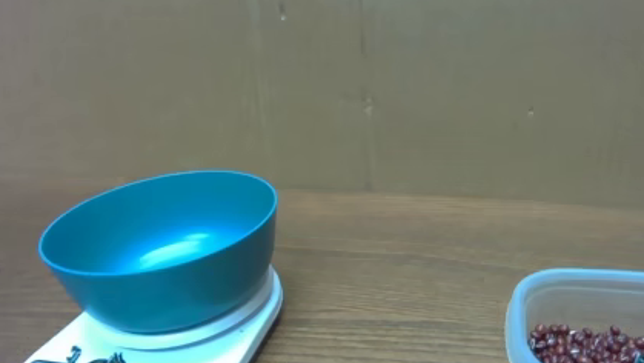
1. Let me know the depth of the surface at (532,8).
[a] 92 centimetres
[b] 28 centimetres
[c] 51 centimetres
[c]
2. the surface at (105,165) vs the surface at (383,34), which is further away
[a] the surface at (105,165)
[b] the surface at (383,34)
[a]
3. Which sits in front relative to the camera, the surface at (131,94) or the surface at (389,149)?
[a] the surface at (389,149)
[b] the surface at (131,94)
[a]
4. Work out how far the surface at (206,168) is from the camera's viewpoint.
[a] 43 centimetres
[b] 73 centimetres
[b]
